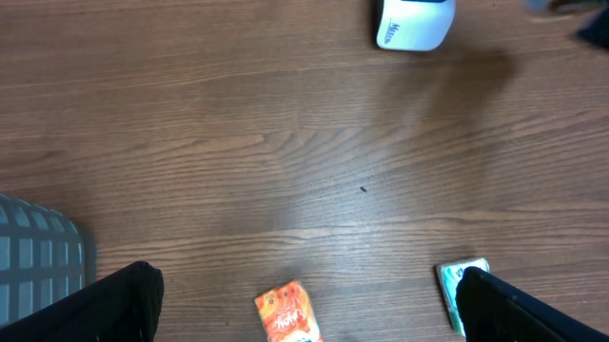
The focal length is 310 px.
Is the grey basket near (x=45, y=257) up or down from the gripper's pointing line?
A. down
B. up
A
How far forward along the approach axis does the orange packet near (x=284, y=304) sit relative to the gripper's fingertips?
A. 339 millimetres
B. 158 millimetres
B
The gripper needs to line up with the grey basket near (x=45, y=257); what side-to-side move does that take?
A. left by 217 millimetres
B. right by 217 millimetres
A
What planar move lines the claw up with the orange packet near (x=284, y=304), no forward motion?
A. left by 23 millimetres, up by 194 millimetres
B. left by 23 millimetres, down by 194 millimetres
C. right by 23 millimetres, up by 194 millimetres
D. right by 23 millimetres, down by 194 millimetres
B
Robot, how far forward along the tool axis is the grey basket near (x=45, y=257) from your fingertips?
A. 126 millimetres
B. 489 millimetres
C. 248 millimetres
A
